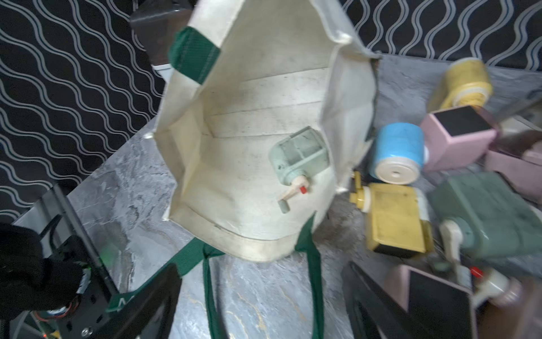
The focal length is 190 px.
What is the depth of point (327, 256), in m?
0.269
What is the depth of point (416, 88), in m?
0.397
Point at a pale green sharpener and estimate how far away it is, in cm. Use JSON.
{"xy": [298, 156], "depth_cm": 29.9}
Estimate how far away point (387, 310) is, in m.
0.063
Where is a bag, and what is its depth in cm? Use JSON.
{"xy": [271, 64], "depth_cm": 30.7}
